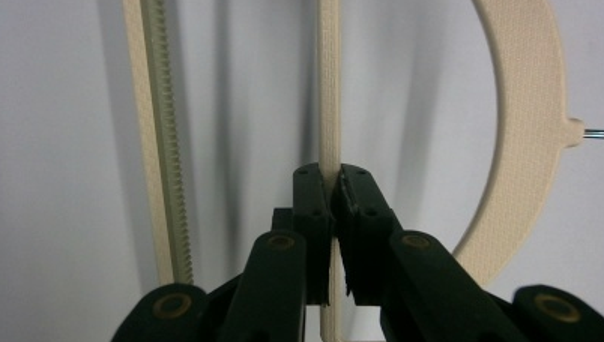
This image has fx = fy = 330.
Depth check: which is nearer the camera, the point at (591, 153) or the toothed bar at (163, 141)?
the toothed bar at (163, 141)
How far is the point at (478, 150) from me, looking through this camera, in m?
0.184 m
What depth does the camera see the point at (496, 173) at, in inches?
3.5 in
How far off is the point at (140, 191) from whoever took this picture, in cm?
11.6 cm
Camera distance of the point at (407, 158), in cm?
16.4 cm
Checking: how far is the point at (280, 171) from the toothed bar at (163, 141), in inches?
2.1 in
